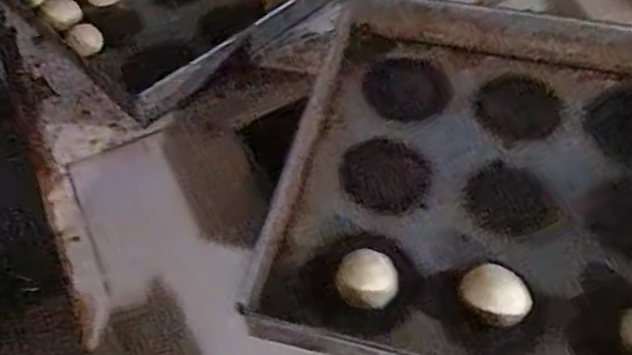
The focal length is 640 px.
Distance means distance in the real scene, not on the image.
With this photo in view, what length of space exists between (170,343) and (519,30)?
0.50m

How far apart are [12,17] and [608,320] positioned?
0.82 metres

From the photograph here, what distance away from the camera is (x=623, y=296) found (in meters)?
0.56

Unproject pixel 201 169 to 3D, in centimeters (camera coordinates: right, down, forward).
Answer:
(-13.1, -0.9, 72.9)

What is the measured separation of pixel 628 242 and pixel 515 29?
26.9cm

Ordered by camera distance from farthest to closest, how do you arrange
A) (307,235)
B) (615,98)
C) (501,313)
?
(615,98) > (307,235) > (501,313)

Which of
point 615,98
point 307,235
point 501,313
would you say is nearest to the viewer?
point 501,313

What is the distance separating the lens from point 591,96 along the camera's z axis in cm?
66.9

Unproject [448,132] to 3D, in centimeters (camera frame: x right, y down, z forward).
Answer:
(13.8, -4.7, 66.3)

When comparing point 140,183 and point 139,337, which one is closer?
point 139,337

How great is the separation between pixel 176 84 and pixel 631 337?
1.769 ft

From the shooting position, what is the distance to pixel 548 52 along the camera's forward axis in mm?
695

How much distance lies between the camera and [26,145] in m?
0.77

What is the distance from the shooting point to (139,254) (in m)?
0.67

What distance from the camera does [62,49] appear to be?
0.85m

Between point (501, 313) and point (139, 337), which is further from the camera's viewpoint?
point (139, 337)

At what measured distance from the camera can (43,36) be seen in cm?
86.0

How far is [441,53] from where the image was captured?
0.73 m

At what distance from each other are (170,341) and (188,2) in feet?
1.72

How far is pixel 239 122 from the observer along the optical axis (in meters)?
0.76

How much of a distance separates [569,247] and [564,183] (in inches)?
2.65

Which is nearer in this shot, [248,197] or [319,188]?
[319,188]

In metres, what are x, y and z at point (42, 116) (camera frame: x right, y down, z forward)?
(-0.334, -0.075, 0.779)
